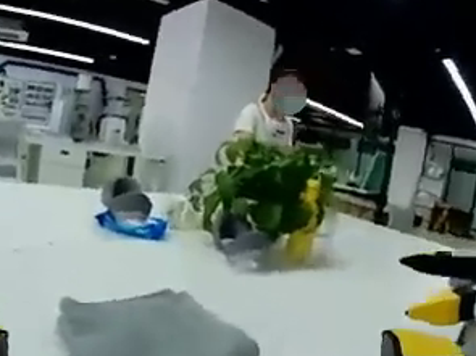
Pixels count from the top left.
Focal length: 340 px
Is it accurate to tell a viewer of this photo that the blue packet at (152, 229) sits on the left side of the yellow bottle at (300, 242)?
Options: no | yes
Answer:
yes
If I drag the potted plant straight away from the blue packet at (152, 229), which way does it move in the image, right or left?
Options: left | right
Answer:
right
